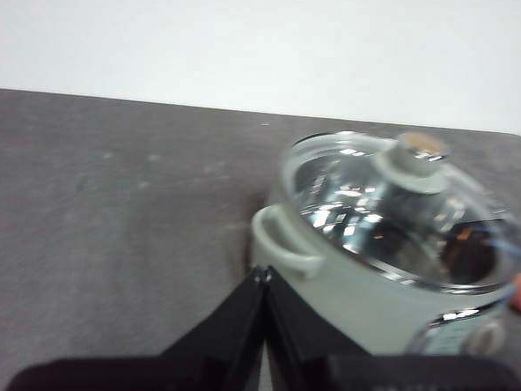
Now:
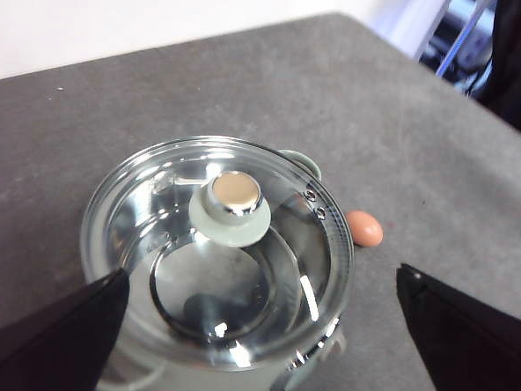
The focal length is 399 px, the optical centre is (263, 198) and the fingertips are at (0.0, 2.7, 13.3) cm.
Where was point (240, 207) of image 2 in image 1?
[425, 154]
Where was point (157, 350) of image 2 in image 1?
[324, 235]
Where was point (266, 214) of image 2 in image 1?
[443, 180]
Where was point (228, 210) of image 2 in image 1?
[412, 152]
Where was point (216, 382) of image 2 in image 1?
[369, 294]
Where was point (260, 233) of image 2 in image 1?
[435, 187]
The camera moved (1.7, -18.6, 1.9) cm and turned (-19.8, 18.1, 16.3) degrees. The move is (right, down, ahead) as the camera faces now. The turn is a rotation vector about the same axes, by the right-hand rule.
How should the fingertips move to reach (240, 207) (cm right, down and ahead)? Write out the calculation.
Match in image 1: (425, 154)
Lens distortion: small
Without the rotation = (425, 154) rotated by (19.8, -18.1, -16.3) degrees = (262, -18)
Parallax in y = -18 - 207 = -225 px
Pixels from centre = -18 - 198 = -216 px
Depth = (focal length * move down - pixels from centre * move ahead) / parallax = (399 * (-18.6) - (-216) * 1.9) / (-225) = (-7421.4 - (-410.4)) / (-225) = -7011 / (-225) = 31.2 cm
Right of the camera = (x - centre x) * depth / focal length = (240 - 263) * 31.2 / 399 = -1.8 cm
Down from the camera = (y - centre y) * depth / focal length = (207 - 198) * 31.2 / 399 = 0.7 cm
From the fingertips = (right, down, depth) - fingertips = (-1.8, 0.7, 31.2) - (0.0, 2.7, 13.3) = (-1.8, -2.0, 17.9) cm
Would closing now pinch that exact spot? no
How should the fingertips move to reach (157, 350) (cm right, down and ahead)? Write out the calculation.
Match in image 1: (324, 235)
Lens distortion: small
Without the rotation = (324, 235) rotated by (19.8, -18.1, -16.3) degrees = (185, 95)
Parallax in y = 95 - 350 = -255 px
Pixels from centre = 95 - 198 = -103 px
Depth = (focal length * move down - pixels from centre * move ahead) / parallax = (399 * (-18.6) - (-103) * 1.9) / (-255) = (-7421.4 - (-195.7)) / (-255) = -7225.7 / (-255) = 28.3 cm
Right of the camera = (x - centre x) * depth / focal length = (157 - 263) * 28.3 / 399 = -7.5 cm
Down from the camera = (y - centre y) * depth / focal length = (350 - 198) * 28.3 / 399 = 10.8 cm
From the fingertips = (right, down, depth) - fingertips = (-7.5, 10.8, 28.3) - (0.0, 2.7, 13.3) = (-7.5, 8.1, 15.0) cm
Would closing now pinch that exact spot? no
